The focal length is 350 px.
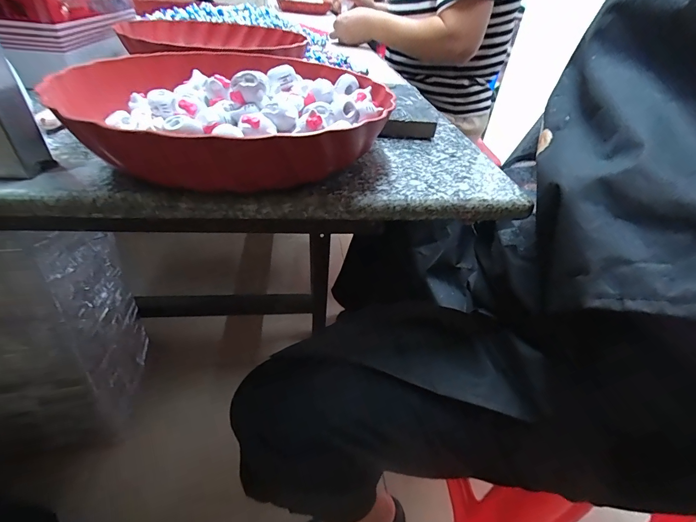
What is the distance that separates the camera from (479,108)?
0.84 m

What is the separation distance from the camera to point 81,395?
64.5 centimetres

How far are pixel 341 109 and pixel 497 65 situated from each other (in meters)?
0.73

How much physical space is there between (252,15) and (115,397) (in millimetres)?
864

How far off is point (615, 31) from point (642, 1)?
0.057 ft

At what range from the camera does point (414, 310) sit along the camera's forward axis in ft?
1.42

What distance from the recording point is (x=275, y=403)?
0.32 meters

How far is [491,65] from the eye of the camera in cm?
81.1

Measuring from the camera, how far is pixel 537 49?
120.3cm

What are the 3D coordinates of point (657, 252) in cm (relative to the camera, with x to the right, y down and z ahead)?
(14.0, -0.4, 15.8)

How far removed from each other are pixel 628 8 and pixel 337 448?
1.237 ft

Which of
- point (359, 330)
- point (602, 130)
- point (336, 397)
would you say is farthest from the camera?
point (359, 330)

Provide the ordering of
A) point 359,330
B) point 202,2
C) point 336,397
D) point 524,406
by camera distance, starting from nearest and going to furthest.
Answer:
point 524,406 → point 336,397 → point 359,330 → point 202,2

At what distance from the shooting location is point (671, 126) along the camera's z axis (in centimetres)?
17.3

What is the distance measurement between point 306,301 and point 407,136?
68.9 cm

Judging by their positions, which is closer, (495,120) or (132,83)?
(132,83)

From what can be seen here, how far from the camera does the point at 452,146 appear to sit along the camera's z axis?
343mm

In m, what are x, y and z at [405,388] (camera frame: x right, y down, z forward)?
(0.050, 0.111, 0.304)

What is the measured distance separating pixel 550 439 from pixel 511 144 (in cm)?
128.2

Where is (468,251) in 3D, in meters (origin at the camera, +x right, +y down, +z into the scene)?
(0.179, -0.014, 0.518)

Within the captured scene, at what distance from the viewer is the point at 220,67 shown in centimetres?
37.2

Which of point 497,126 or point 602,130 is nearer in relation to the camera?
point 602,130

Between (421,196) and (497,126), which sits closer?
(421,196)
